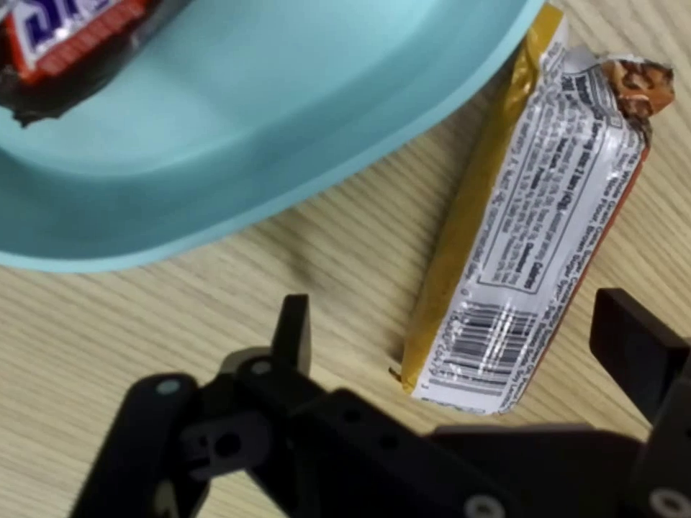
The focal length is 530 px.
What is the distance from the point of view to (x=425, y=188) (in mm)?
164

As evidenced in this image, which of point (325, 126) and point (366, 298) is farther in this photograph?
point (366, 298)

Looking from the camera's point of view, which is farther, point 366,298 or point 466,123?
point 366,298

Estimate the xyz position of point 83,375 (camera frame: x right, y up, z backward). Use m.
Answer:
(-0.091, -0.040, -0.184)

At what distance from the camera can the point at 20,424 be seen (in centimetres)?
19.0

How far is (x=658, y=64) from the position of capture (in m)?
0.14

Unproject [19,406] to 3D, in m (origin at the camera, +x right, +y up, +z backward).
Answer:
(-0.114, -0.052, -0.187)

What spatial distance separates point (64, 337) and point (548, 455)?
0.16 meters

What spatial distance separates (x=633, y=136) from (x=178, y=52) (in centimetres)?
12.2

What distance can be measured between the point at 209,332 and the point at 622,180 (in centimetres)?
13.5

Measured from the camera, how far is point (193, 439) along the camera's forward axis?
0.10m

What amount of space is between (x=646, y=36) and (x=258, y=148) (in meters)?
0.12

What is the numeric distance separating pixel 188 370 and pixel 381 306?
0.235 ft

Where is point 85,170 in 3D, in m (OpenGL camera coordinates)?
(-0.074, 0.025, -0.151)

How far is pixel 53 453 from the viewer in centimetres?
19.7

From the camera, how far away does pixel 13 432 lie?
0.19m

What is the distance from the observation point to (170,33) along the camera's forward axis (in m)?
0.14

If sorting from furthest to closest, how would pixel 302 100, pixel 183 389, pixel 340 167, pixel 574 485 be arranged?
1. pixel 302 100
2. pixel 340 167
3. pixel 183 389
4. pixel 574 485

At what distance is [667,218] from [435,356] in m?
0.09

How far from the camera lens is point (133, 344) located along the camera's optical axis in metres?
0.18

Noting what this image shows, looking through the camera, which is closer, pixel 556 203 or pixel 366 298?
pixel 556 203

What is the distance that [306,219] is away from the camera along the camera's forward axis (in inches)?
6.51

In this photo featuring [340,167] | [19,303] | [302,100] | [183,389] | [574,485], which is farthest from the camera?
[19,303]
